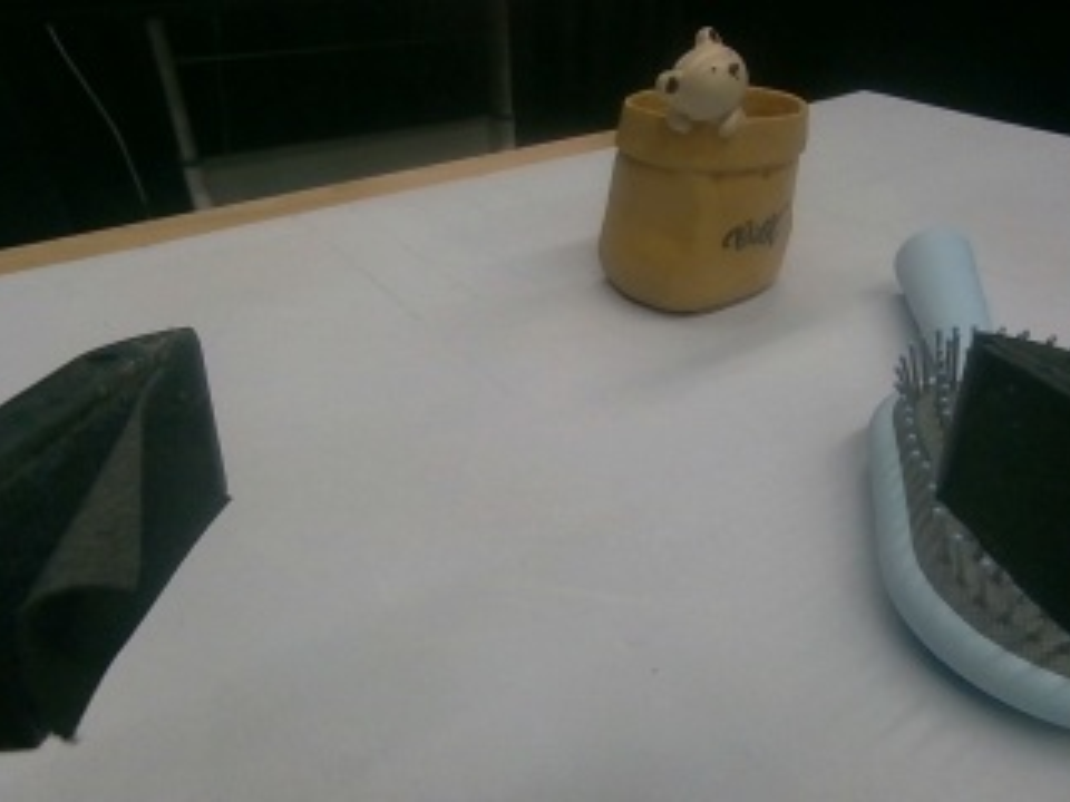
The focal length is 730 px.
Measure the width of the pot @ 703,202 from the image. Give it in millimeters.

It measures about 74 millimeters.

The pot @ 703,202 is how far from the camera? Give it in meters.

That's 0.279 meters.

